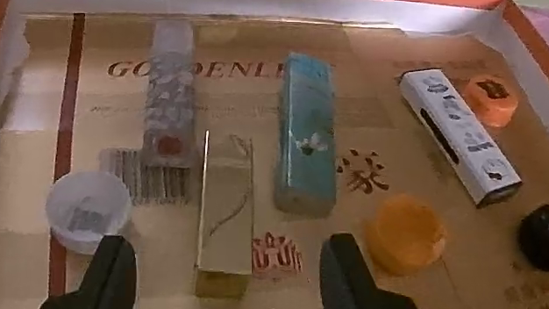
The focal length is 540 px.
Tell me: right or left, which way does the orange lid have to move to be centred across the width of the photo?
left
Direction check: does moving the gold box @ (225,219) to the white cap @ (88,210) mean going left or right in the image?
left
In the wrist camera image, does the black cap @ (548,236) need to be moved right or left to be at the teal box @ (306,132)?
left
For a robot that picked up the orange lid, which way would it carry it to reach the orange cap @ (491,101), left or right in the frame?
right
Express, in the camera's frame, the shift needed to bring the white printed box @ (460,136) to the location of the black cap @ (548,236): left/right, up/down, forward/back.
right 0.032 meters, down 0.043 meters, back 0.033 meters
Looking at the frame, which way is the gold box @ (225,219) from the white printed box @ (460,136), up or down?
down
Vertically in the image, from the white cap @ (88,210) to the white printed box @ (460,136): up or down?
up
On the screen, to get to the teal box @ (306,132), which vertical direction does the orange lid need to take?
up
